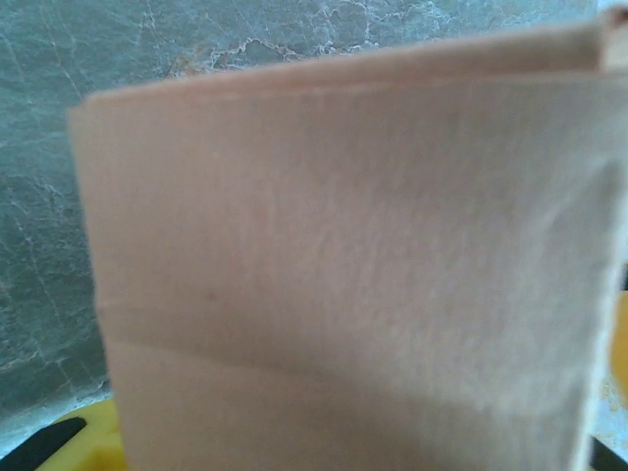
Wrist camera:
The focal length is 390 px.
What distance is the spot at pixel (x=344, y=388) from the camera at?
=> The spot at pixel (x=344, y=388) sits about 0.052 metres away.
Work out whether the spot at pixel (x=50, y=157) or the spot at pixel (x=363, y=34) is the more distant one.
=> The spot at pixel (x=363, y=34) is further.
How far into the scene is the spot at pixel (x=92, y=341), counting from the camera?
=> Estimated at 0.103 metres.
